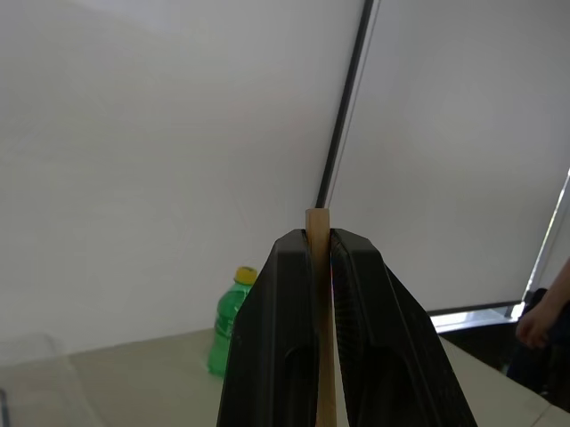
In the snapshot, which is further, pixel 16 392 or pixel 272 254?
pixel 16 392

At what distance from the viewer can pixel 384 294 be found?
0.221 feet

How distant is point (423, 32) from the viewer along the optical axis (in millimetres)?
864

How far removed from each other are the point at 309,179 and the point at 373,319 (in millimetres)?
790

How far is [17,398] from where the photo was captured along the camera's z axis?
0.376 metres

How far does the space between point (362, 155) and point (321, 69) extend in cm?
25.3

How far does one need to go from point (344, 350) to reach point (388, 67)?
92.1cm

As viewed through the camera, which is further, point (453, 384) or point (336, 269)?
point (336, 269)

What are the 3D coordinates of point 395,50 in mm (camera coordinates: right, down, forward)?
(271, -405, 854)

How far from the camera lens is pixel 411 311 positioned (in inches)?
2.60

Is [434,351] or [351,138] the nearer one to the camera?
[434,351]

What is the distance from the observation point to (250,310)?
0.067 m

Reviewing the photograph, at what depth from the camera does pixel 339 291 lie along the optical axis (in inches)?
2.97

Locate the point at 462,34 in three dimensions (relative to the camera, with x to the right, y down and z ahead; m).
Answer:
(0.468, -0.479, 0.917)

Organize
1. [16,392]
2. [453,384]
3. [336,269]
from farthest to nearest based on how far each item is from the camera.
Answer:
[16,392] → [336,269] → [453,384]

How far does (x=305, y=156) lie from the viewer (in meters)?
0.823

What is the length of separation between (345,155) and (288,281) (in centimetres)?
86.8

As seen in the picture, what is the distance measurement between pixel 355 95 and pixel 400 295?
833 mm

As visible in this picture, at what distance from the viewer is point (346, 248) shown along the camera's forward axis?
8.1 cm

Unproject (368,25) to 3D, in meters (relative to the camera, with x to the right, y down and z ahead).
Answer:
(0.186, -0.425, 0.779)

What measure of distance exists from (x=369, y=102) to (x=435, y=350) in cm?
89.7

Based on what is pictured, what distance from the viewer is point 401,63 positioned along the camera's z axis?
0.874 m

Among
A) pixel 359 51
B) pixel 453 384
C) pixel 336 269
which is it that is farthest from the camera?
pixel 359 51
